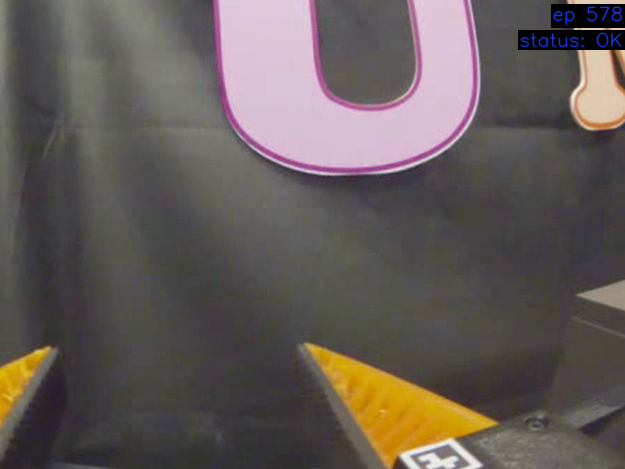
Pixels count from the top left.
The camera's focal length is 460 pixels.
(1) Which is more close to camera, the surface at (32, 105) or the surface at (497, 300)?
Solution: the surface at (32, 105)
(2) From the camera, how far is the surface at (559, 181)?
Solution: That's 0.353 meters.
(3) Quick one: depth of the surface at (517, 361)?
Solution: The surface at (517, 361) sits about 0.379 meters away.
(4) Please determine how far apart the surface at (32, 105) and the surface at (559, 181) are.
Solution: Looks like 0.442 meters.
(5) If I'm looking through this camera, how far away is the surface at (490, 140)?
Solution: I'd say 0.340 meters.
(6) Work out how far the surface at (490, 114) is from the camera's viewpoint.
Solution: I'd say 0.337 meters.
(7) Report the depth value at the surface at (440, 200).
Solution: The camera is 0.343 meters from the surface at (440, 200).
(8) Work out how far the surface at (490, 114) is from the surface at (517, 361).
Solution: It comes to 0.245 meters.
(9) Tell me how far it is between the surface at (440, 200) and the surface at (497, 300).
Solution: They're about 0.113 meters apart.
